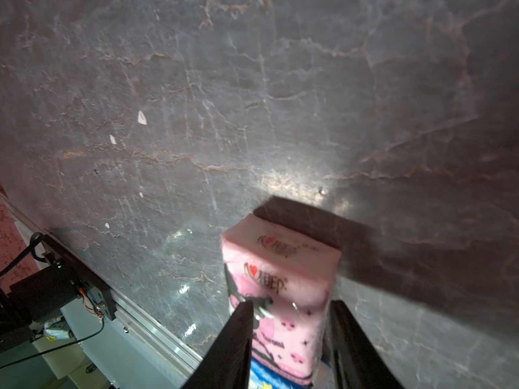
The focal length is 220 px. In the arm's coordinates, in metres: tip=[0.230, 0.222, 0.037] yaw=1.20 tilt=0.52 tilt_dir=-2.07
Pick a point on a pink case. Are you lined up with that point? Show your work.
Pink case: at (280, 266)
Going straight down, the gripper lands at: (289, 314)
Offset right in the image ≈ -0.006 m
Offset up in the image ≈ 0.021 m
Image right, in the arm's axes = (cos(yaw), sin(yaw)) = (cos(1.20), sin(1.20)) = (0.362, 0.932)
Image up, in the arm's axes = (-sin(yaw), cos(yaw)) = (-0.932, 0.362)
Move = offset right × image right + offset up × image up = -0.006 × (0.362, 0.932) + 0.021 × (-0.932, 0.362) = (-0.022, 0.002) m
Target = tip + move = (0.230, 0.222) + (-0.022, 0.002) = (0.208, 0.224) m
Length of the move = √((-0.022)² + 0.002²) = 0.022 m
Lined up (within 0.02 m)? 0.022 ≥ 0.02, so no
